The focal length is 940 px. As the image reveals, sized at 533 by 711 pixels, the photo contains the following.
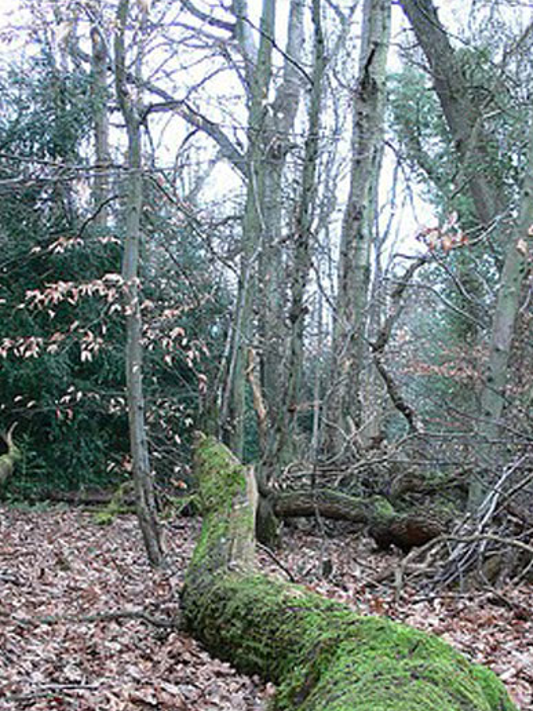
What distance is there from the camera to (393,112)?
2166cm

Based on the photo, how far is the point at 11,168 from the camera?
15.8 meters

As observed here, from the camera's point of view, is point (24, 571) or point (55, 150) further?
point (55, 150)

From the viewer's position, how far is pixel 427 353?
898 inches

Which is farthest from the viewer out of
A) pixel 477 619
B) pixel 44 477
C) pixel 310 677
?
pixel 44 477

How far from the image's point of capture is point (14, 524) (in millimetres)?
13356

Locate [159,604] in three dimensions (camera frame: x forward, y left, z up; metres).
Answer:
(8.07, 0.95, -2.20)

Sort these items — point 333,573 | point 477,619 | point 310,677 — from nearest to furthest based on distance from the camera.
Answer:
point 310,677 → point 477,619 → point 333,573

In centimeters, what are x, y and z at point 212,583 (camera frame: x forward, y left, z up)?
(638, 37, -159)

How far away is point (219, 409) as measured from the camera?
46.7ft

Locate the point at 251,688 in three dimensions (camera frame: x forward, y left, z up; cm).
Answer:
(556, 9, -204)

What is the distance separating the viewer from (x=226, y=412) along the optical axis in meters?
13.7

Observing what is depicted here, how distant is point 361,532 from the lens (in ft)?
38.9

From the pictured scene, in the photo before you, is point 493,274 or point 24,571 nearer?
point 24,571

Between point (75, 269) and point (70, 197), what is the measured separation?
1232 millimetres

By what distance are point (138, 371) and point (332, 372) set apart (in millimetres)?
2891

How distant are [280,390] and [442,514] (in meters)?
2.91

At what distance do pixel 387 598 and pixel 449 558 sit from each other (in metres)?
0.86

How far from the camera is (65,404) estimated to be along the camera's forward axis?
1598 cm

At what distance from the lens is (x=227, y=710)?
5183mm

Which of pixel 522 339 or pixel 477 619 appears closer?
pixel 477 619

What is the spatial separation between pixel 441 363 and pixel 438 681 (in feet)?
59.7

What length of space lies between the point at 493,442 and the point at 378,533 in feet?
5.98
